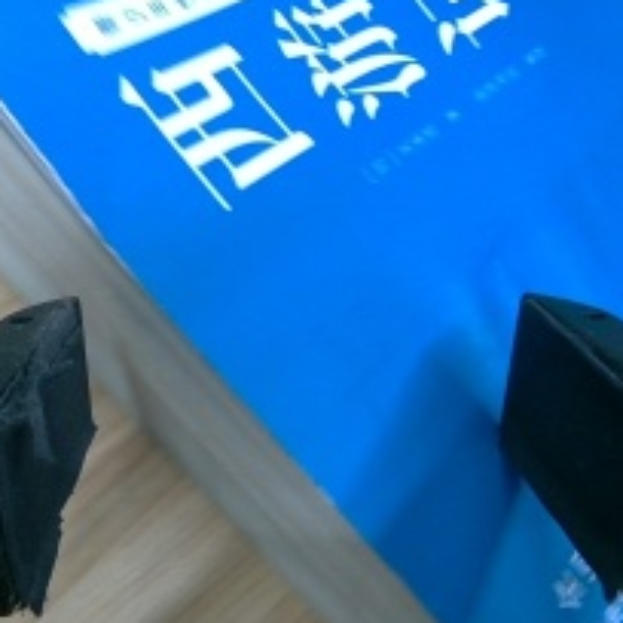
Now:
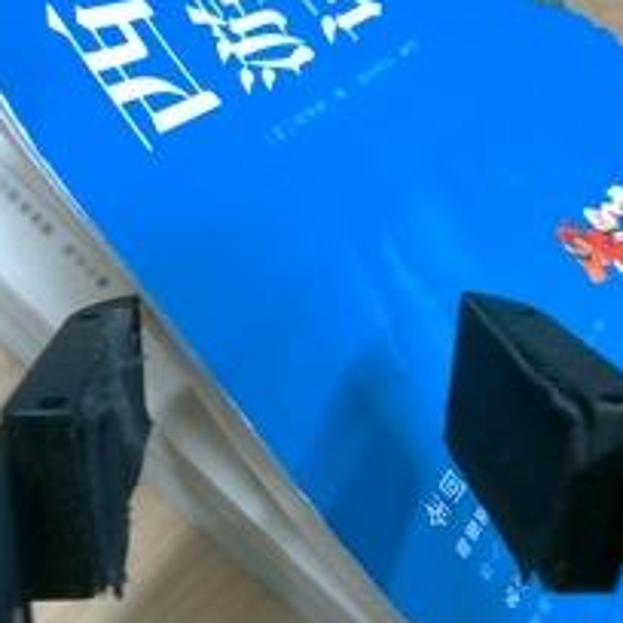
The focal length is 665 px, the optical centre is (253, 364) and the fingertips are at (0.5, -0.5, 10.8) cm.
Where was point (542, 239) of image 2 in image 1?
out of view
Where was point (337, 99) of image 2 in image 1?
[449, 121]
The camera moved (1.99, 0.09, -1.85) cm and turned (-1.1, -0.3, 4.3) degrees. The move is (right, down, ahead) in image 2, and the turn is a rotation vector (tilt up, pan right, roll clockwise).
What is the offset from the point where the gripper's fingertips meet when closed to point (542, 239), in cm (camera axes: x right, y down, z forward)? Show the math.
Same point in image 1: out of view, so can't triangulate
Depth ≈ 15.6 cm
Right of the camera = (x - centre x) · depth / focal length = (542 - 253) · 15.6 / 665 = 6.8 cm
Down from the camera = (y - centre y) · depth / focal length = (239 - 364) · 15.6 / 665 = -2.9 cm
From the fingertips = (right, down, depth) - fingertips = (6.8, -2.9, 15.6) - (0.5, -0.5, 10.8) = (6.3, -2.4, 4.8) cm
Would closing now pinch that exact spot? no
